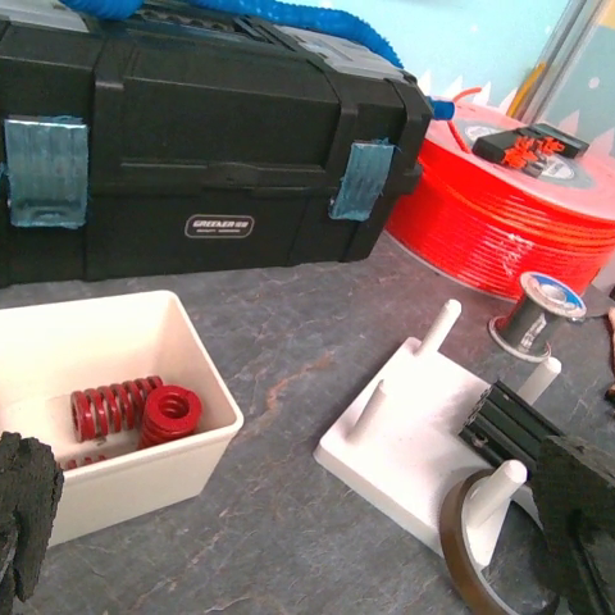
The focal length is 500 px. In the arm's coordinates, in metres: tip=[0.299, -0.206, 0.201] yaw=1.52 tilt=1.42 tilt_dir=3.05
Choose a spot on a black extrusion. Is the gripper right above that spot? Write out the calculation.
Black extrusion: pixel (522, 423)
Spot straight below the gripper: below the picture
Gap right in the picture ~ 0.198 m
Gap up in the picture ~ 0.192 m
Picture right, in the arm's axes = (cos(yaw), sin(yaw)) = (cos(1.52), sin(1.52)) = (0.051, 0.999)
Picture up, in the arm's axes = (-sin(yaw), cos(yaw)) = (-0.999, 0.051)
Move = gap right * picture right + gap up * picture up = 0.198 * (0.051, 0.999) + 0.192 * (-0.999, 0.051) = (-0.182, 0.208) m
Target = tip + move = (0.299, -0.206) + (-0.182, 0.208) = (0.117, 0.002) m
Distance to move = sqrt((-0.182)**2 + 0.208**2) = 0.276 m
Lined up (within 0.02 m)? 0.276 >= 0.02, so no
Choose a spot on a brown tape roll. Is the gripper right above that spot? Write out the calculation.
Brown tape roll: pixel (459, 565)
Spot straight below the gripper: below the picture
Gap right in the picture ~ 0.132 m
Gap up in the picture ~ 0.090 m
Picture right, in the arm's axes = (cos(yaw), sin(yaw)) = (cos(1.52), sin(1.52)) = (0.051, 0.999)
Picture up, in the arm's axes = (-sin(yaw), cos(yaw)) = (-0.999, 0.051)
Move = gap right * picture right + gap up * picture up = 0.132 * (0.051, 0.999) + 0.090 * (-0.999, 0.051) = (-0.083, 0.136) m
Target = tip + move = (0.299, -0.206) + (-0.083, 0.136) = (0.216, -0.070) m
Distance to move = sqrt((-0.083)**2 + 0.136**2) = 0.159 m
Lined up (within 0.02 m)? 0.159 >= 0.02, so no
